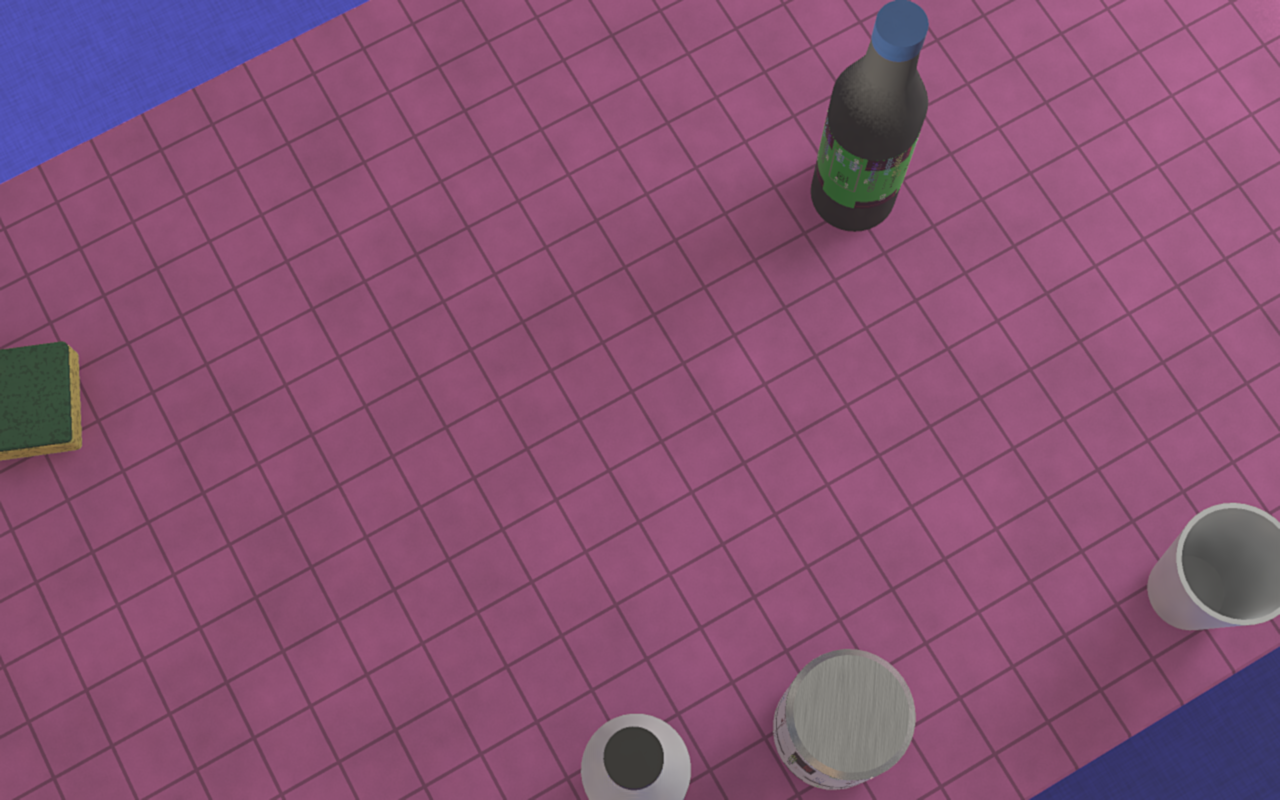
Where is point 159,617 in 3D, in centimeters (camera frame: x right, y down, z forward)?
(-31.3, 14.1, 103.5)

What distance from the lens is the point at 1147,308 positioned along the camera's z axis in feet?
3.574

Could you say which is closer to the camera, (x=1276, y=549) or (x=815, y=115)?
(x=1276, y=549)

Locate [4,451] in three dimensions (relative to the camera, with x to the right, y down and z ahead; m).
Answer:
(-0.418, 0.034, 1.047)

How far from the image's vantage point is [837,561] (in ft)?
3.416

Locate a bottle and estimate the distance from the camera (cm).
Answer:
[636,761], 78.0 cm

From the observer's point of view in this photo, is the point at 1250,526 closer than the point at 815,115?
Yes

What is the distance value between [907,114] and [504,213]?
302 millimetres

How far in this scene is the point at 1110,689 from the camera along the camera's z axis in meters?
1.016

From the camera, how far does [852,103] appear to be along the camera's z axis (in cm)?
96.2

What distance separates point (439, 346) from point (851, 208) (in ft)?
0.967

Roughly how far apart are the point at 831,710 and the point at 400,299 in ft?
1.361

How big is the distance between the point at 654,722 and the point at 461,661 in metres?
0.200

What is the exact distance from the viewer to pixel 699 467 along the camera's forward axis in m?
1.060

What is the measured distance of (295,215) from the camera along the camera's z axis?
43.89 inches

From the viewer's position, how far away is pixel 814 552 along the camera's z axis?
41.06 inches

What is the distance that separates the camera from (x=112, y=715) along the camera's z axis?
1.017 meters

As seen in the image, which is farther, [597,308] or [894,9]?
[597,308]
